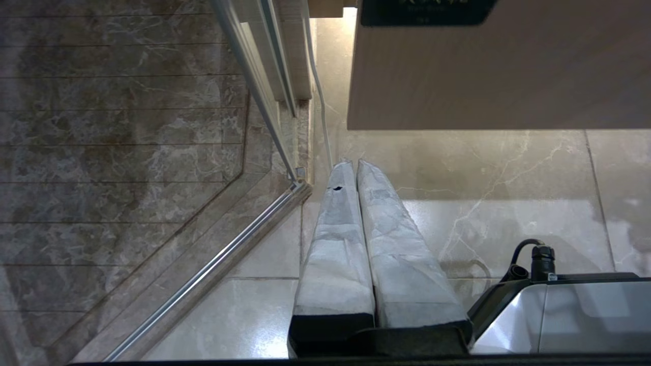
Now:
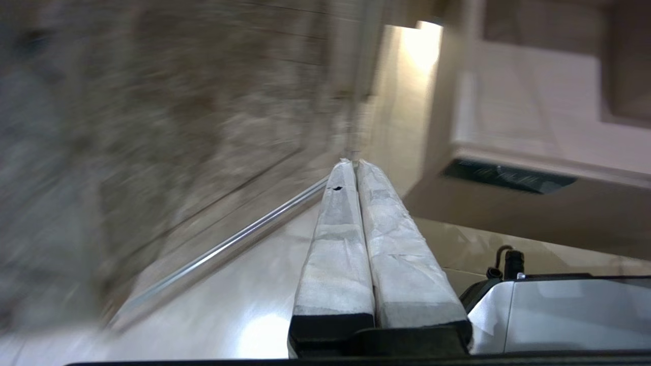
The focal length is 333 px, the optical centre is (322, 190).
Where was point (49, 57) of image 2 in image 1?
out of view
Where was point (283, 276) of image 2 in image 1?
[243, 325]
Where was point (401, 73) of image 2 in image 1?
[337, 67]
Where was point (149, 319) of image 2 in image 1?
out of view
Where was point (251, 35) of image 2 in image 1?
[160, 53]
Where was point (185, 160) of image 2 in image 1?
[107, 214]
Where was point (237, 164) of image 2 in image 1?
[168, 207]
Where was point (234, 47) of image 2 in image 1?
[143, 70]
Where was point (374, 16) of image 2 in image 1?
[280, 15]
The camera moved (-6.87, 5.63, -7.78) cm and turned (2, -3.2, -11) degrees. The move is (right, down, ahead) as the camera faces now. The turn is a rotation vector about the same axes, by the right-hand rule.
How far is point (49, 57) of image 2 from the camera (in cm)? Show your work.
In image 1: out of view, so can't triangulate
Estimated depth ≈ 80.2 cm
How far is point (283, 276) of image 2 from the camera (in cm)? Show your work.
In image 1: (243, 325)
Lens distortion: small
Corrected for the turn = (243, 325) rotated by (-2, 3.2, 11) degrees = (236, 321)
Shift in x = 236 - 283 = -47 px
Pixels from centre = 236 - 322 = -86 px
Depth = (focal length × move right - pixels from centre × move ahead) / shift = (333 × (-6.87) - (-86) × (-7.78)) / (-47) = (-2287.71 - 669.08) / (-47) = -2956.79 / (-47) = 62.9 cm
